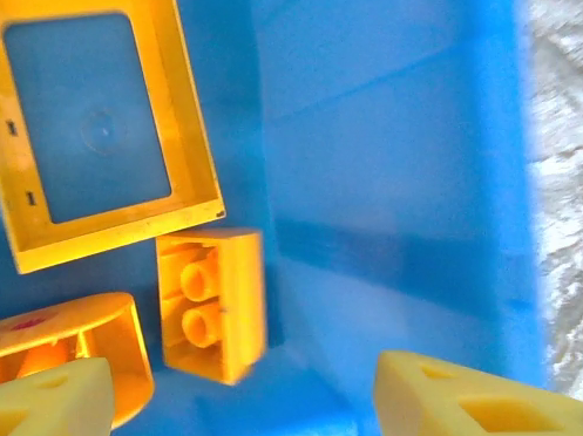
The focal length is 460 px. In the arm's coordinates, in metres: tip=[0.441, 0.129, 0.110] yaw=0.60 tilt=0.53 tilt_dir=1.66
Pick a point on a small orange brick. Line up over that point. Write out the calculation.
Small orange brick: at (210, 302)
Going straight down, the gripper lands at: (188, 311)
Error right in the image ≈ 0.007 m
Error up in the image ≈ 0.003 m
Image right, in the arm's axes = (cos(yaw), sin(yaw)) = (cos(0.60), sin(0.60)) = (0.825, 0.565)
Image up, in the arm's axes = (-sin(yaw), cos(yaw)) = (-0.565, 0.825)
Move = error right · image right + error up · image up = 0.007 · (0.825, 0.565) + 0.003 · (-0.565, 0.825) = (0.004, 0.006) m
Target = tip + move = (0.441, 0.129) + (0.004, 0.006) = (0.445, 0.135) m
Length of the move = √(0.004² + 0.006²) = 0.007 m
Lined up already (within 0.02 m)? 0.007 < 0.02, so yes
